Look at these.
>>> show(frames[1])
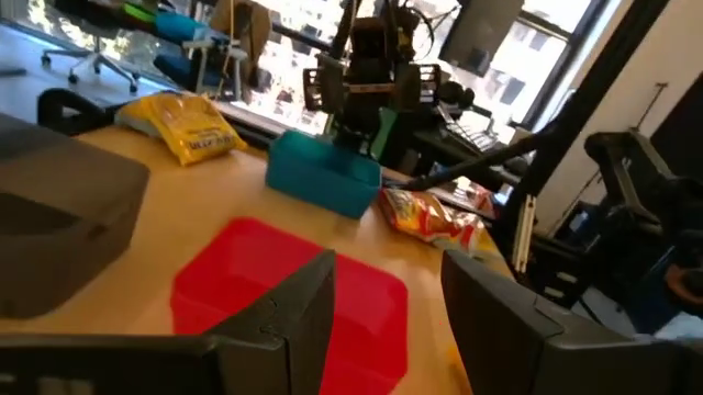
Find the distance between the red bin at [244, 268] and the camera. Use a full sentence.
Relative to the camera, the red bin at [244, 268] sits at a depth of 35.6 centimeters.

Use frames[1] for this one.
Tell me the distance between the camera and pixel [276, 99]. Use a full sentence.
From the lens, pixel [276, 99] is about 320.0 centimeters away.

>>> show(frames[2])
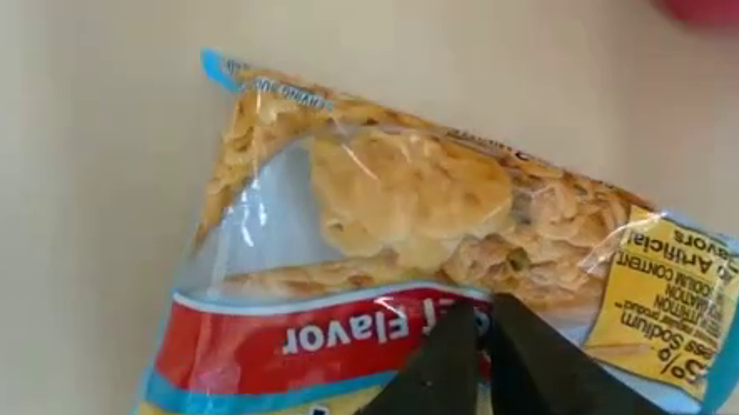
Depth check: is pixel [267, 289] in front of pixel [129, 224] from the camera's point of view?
Yep.

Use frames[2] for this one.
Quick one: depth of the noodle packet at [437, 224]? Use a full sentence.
The depth at the noodle packet at [437, 224] is 10.3 centimeters.

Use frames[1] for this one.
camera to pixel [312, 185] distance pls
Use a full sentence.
Pixel [312, 185] lies at roughly 56.2 centimeters from the camera.

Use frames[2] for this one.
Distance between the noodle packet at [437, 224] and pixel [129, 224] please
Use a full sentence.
A string stretched from the noodle packet at [437, 224] to pixel [129, 224] would measure 6.8 centimeters.

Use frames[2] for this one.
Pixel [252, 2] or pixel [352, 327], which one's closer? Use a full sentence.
Pixel [352, 327] and pixel [252, 2] differ in depth, and the closer of them is pixel [352, 327].

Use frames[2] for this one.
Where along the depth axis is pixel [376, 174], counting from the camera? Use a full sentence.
Pixel [376, 174] appears at a camera distance of 10.3 centimeters.

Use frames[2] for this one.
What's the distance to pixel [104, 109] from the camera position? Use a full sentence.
Looking through the camera, pixel [104, 109] is about 12.2 centimeters away.

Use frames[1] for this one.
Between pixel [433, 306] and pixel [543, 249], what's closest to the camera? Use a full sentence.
Of the two, pixel [433, 306] and pixel [543, 249], the one nearest the camera is pixel [433, 306].

